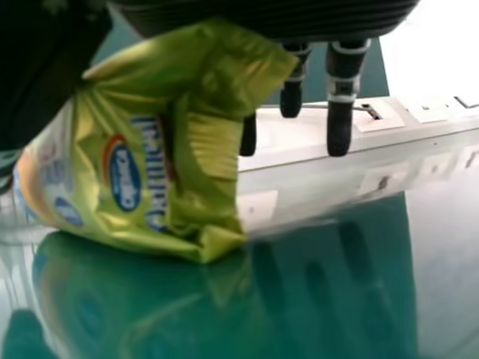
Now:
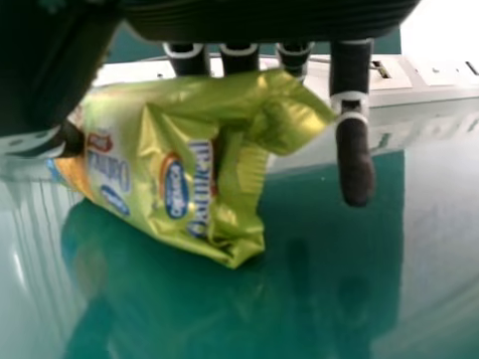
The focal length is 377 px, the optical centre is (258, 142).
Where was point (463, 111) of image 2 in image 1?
[458, 145]
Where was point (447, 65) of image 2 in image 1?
[436, 102]
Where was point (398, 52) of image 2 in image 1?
[387, 94]
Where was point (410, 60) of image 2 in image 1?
[399, 101]
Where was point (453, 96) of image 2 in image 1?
[446, 130]
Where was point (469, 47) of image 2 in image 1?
[455, 84]
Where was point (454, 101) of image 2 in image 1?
[448, 135]
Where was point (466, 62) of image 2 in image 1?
[454, 97]
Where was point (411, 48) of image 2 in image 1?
[398, 90]
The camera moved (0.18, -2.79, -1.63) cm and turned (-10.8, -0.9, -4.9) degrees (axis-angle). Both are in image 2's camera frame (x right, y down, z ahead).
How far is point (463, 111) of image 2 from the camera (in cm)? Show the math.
Same point in image 1: (458, 145)
Lens distortion: too large to triangulate
Depth ≈ 57.3 cm
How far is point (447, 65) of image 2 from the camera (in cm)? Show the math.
Same point in image 1: (436, 102)
Lens distortion: too large to triangulate
Depth ≈ 73.7 cm
